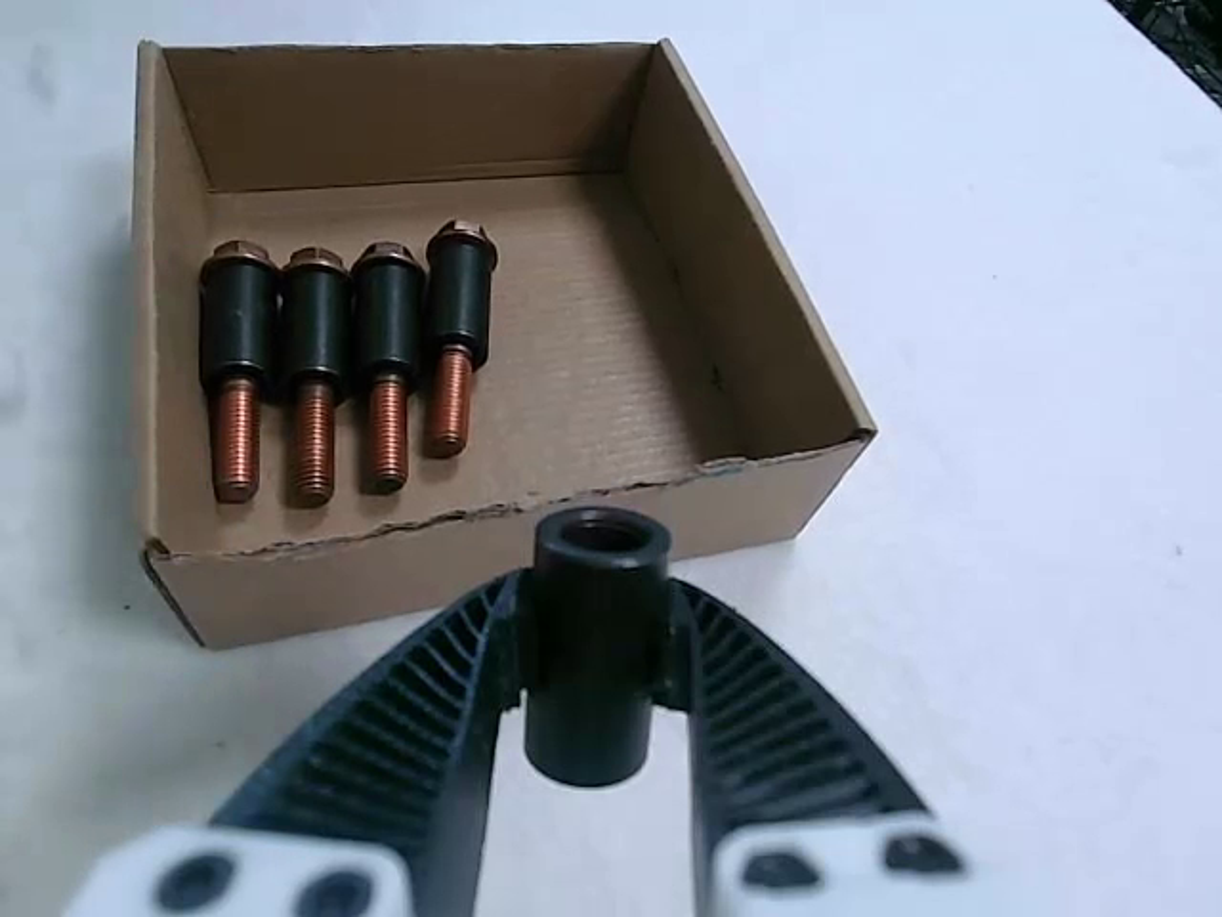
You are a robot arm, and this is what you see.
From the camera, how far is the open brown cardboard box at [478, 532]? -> 176 mm
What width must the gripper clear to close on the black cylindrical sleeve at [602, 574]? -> 19 mm
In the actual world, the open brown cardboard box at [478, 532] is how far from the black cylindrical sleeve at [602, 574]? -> 62 mm
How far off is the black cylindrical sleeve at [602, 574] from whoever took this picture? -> 120 mm
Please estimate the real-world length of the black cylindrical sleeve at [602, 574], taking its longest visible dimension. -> 42 mm
